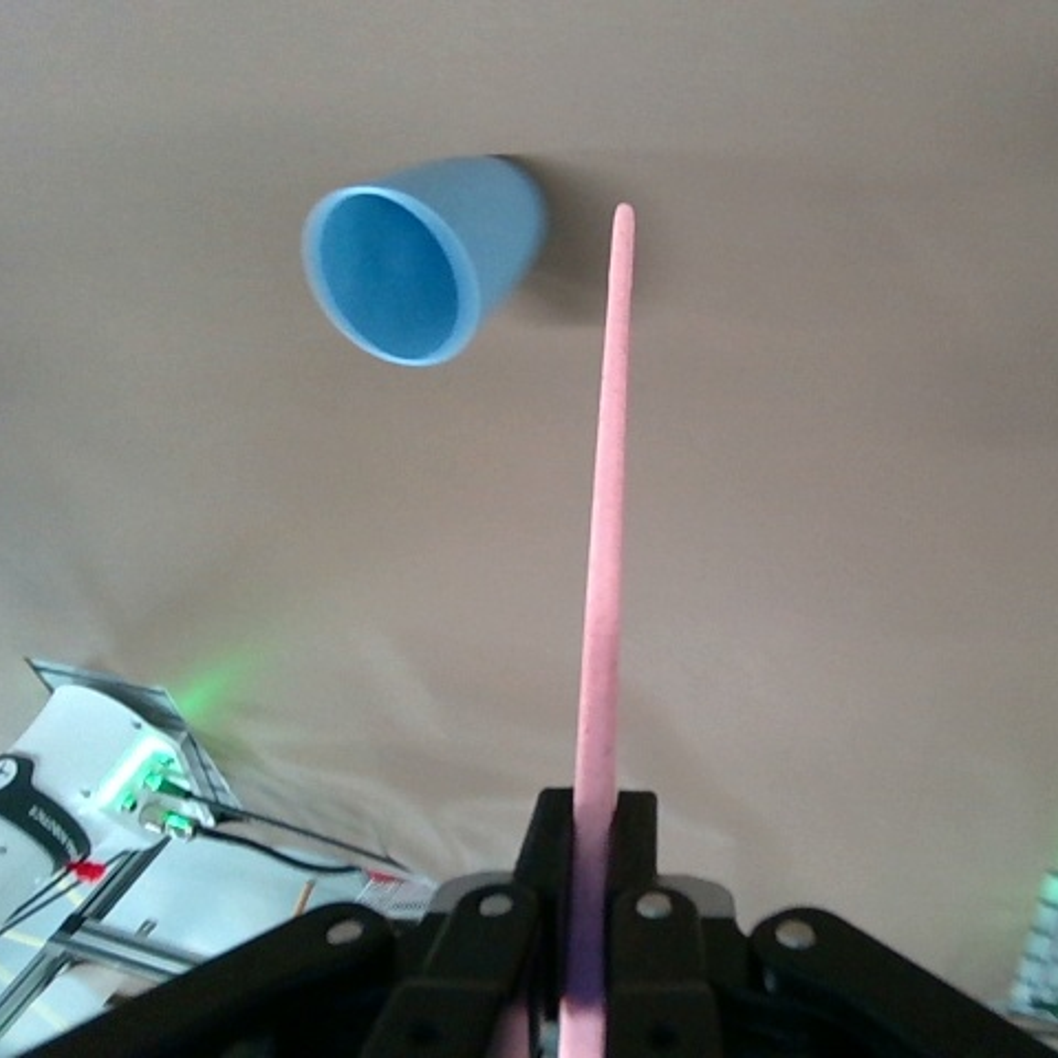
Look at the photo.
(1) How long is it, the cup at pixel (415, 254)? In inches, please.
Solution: 4.5 in
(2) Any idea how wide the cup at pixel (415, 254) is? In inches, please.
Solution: 3.2 in
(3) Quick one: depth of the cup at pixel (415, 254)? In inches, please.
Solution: 16.9 in
